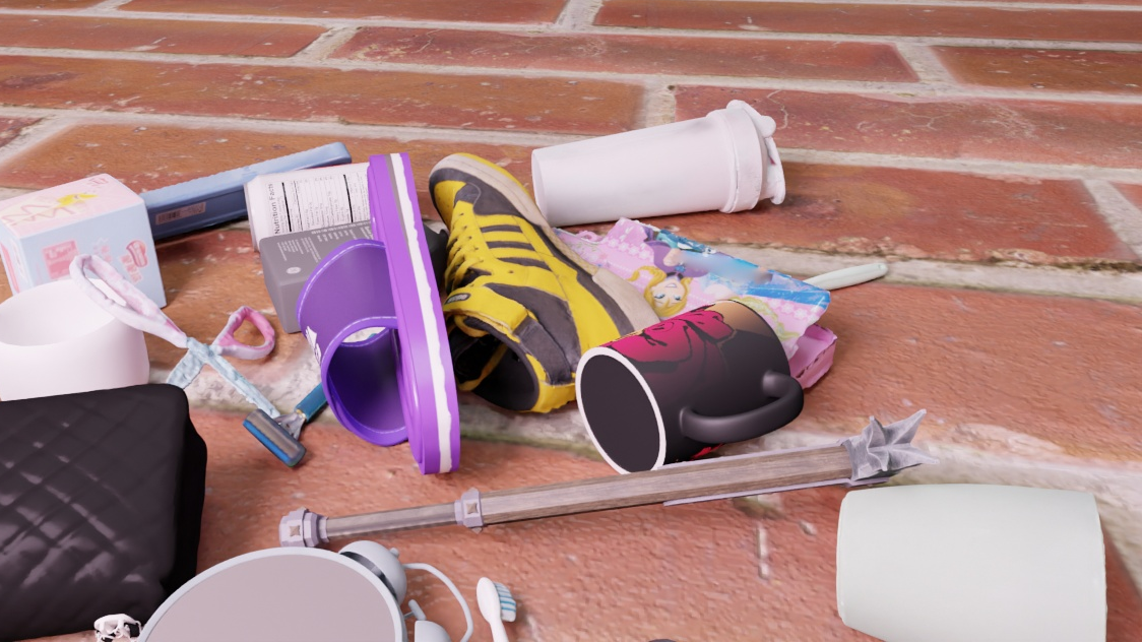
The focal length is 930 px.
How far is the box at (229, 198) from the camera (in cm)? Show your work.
Opposite edges: (148, 215), (351, 161)
True size parallel to the image plane ~ 19.4 cm
Size in pixels = sqrt((351 - 148)**2 + (215 - 161)**2) = 210 px
Depth = focal length * true size / size in pixels = 930 * 19.4 / 210 = 85.9 cm
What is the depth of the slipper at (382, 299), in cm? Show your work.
Opposite edges: (372, 156), (435, 473)
True size parallel to the image plane ~ 20.9 cm
Size in pixels = sqrt((435 - 372)**2 + (473 - 156)**2) = 323 px
Depth = focal length * true size / size in pixels = 930 * 20.9 / 323 = 60.2 cm
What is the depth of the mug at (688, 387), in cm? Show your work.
Opposite edges: (584, 423), (784, 351)
True size parallel to the image plane ~ 12.4 cm
Size in pixels = sqrt((784 - 584)**2 + (423 - 351)**2) = 213 px
Depth = focal length * true size / size in pixels = 930 * 12.4 / 213 = 54.1 cm
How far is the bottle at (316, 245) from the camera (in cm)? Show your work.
Opposite edges: (265, 284), (446, 251)
True size parallel to the image plane ~ 14.7 cm
Size in pixels = sqrt((446 - 265)**2 + (284 - 251)**2) = 184 px
Depth = focal length * true size / size in pixels = 930 * 14.7 / 184 = 74.3 cm
